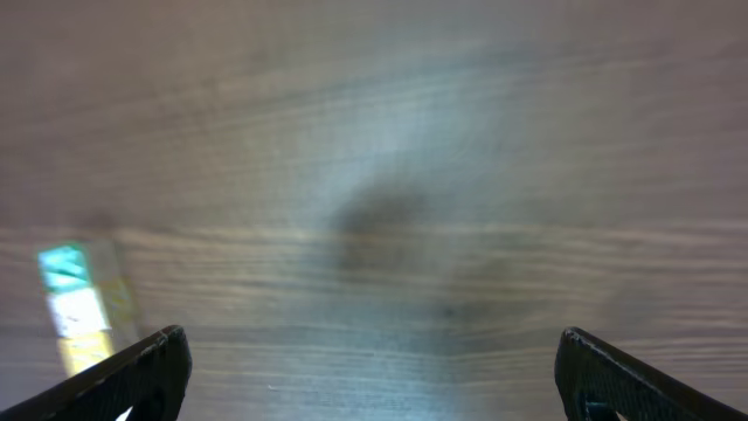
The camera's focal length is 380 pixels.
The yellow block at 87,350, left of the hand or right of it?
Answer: left
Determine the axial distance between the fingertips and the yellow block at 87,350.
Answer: approximately 114 mm
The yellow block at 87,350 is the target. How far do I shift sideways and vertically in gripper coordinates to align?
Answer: 189 mm to the left, then 118 mm down
